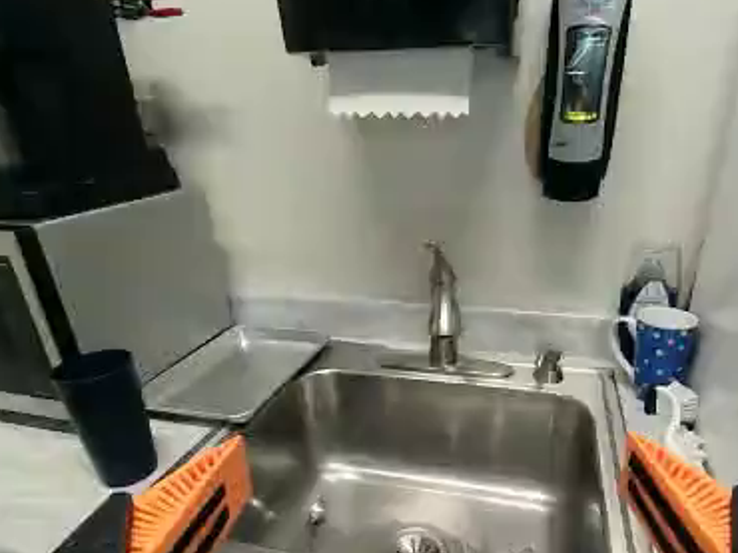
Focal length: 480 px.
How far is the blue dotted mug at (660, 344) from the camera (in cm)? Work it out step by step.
True span: about 12.3 cm
Opposite edges: (653, 307), (668, 381)
Span in pixels = sqrt((668 - 653)^2 + (381 - 307)^2) = 76 px
Depth = focal length * true span / span in pixels = 480 * 12.3 / 76 = 77.7 cm
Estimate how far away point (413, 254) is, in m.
0.96
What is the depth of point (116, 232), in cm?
74.3
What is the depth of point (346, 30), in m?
0.61
